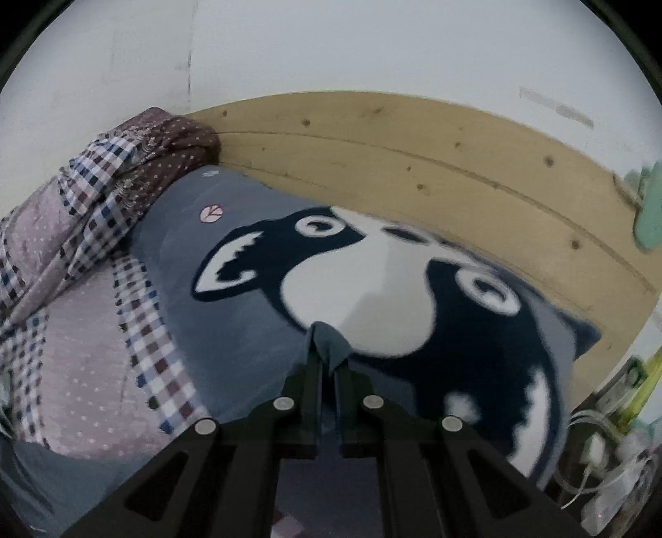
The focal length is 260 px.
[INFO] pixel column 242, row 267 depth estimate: 30.2 centimetres.
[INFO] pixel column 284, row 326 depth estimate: 22.4 centimetres.
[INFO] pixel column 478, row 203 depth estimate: 30.1 centimetres.
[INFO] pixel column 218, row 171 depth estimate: 57.9 centimetres.
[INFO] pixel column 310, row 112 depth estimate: 41.2 centimetres.
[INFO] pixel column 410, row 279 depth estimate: 24.3 centimetres.
